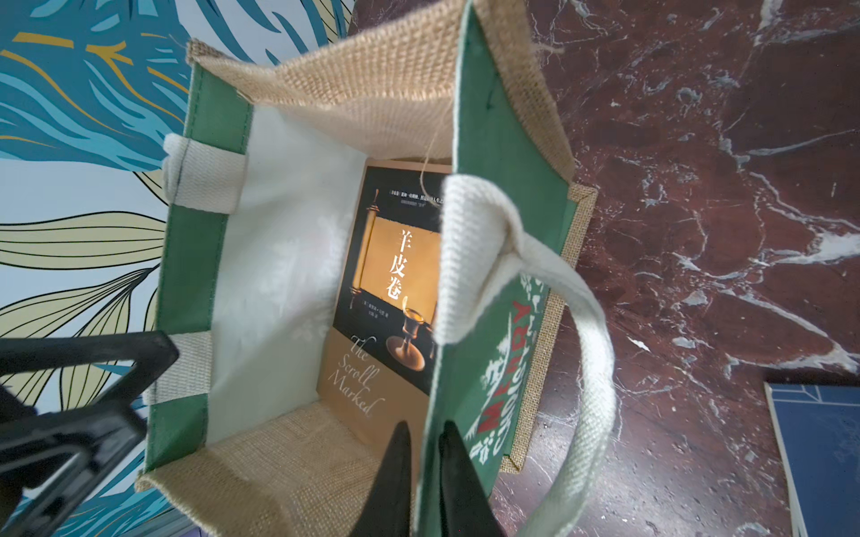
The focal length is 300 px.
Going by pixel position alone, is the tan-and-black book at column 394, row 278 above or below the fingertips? Above
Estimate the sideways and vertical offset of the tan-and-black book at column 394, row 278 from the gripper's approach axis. Left by 2.3 cm / down by 2.5 cm
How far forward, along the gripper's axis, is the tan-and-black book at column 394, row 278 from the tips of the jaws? 14.1 cm
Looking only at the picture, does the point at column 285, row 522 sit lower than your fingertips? Yes
